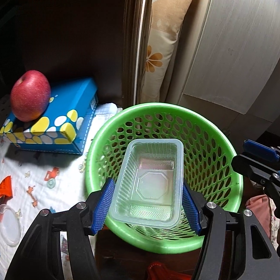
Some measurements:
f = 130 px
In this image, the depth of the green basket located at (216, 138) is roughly 0.25m.
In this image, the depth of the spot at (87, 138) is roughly 0.27m.
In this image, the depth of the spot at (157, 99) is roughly 0.72m.
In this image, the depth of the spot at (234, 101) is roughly 0.48m.
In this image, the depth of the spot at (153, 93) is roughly 0.66m.
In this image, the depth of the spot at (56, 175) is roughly 0.22m.
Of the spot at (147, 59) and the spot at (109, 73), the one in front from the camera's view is the spot at (109, 73).
